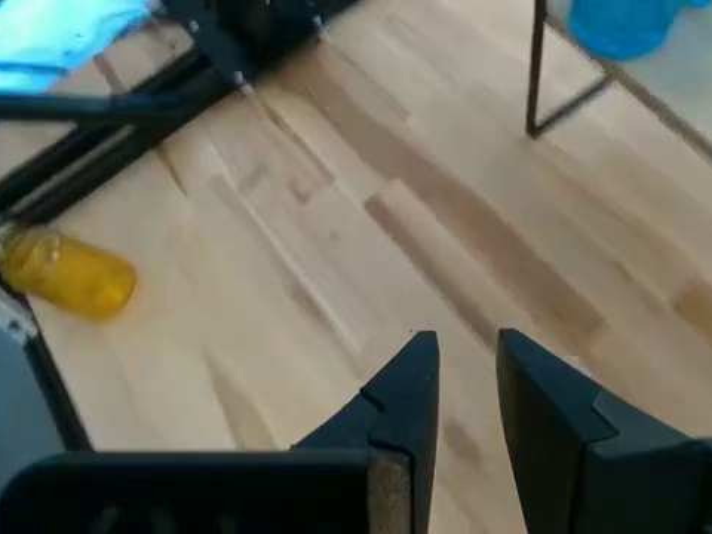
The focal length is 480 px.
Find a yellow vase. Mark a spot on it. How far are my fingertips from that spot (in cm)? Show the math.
Where the fingertips would meet: at (467, 349), depth: about 10.9 cm
Yellow vase: at (54, 267), depth: about 39.6 cm
Ahead = object depth - fingertip depth = 39.6 - 10.9 = 28.7 cm
Right of the fingertips: about -31.5 cm
Down from the fingertips: about -1.8 cm
Total distance = sqrt(ahead^2 + right^2 + down^2) = sqrt(28.7^2 + (-31.5)^2 + (-1.8)^2) = 42.7 cm
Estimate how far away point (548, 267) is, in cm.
41.3
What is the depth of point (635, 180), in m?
0.430
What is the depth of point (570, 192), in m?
0.435
